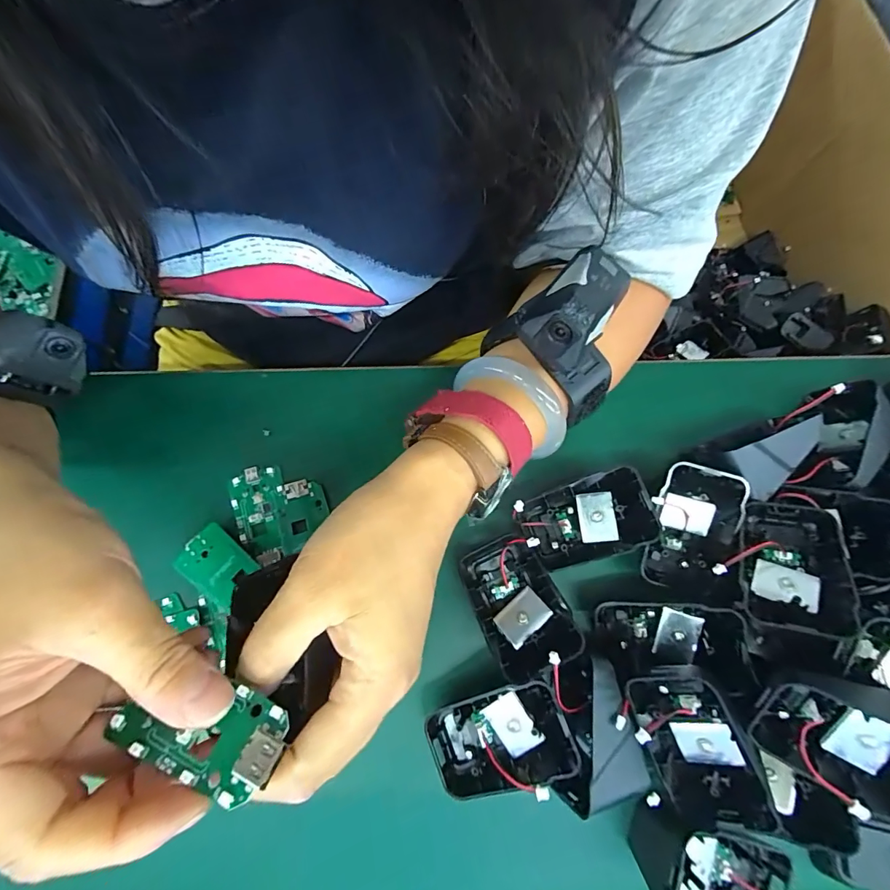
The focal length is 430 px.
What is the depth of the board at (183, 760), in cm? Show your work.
Opposite edges: (120, 706), (264, 785)
Physical span ≈ 5.6 cm
Span in pixels = √((264 - 120)² + (785 - 706)²) = 164 px
Distance = focal length · physical span / span in pixels = 430 · 5.6 / 164 = 14.7 cm
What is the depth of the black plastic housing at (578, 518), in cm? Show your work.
Opposite edges: (521, 533), (645, 488)
Physical span ≈ 7.6 cm
Span in pixels = √((645 - 521)² + (533 - 488)²) = 132 px
Distance = focal length · physical span / span in pixels = 430 · 7.6 / 132 = 24.8 cm
